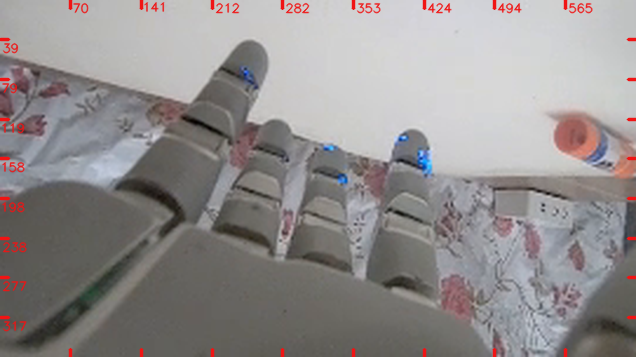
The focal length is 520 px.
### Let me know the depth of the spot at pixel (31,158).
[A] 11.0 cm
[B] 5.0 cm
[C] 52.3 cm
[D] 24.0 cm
C

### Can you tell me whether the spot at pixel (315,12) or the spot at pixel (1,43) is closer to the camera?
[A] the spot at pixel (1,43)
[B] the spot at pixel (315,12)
B

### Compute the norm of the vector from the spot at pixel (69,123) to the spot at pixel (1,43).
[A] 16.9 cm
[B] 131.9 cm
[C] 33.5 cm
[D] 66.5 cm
A

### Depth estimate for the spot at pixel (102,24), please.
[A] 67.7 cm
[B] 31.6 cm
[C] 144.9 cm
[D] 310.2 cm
B

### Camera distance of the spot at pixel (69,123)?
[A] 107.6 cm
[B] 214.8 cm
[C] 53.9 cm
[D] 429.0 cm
C

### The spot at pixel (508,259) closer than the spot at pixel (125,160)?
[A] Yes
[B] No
B

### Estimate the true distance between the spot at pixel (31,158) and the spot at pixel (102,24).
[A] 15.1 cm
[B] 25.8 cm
B

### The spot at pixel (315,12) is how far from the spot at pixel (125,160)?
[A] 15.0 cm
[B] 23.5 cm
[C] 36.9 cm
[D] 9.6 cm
C

